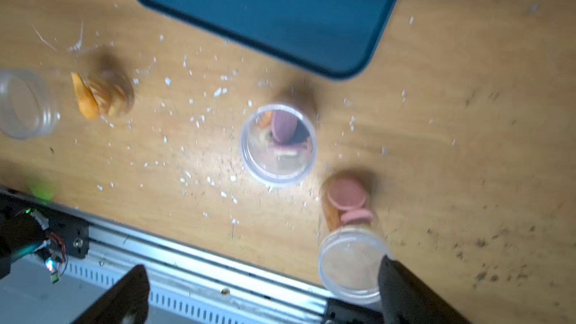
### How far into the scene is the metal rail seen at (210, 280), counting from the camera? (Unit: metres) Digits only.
0.392

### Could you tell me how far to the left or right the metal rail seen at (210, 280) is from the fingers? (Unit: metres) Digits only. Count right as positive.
-0.085

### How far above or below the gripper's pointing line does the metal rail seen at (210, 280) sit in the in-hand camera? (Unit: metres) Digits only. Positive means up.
-0.279

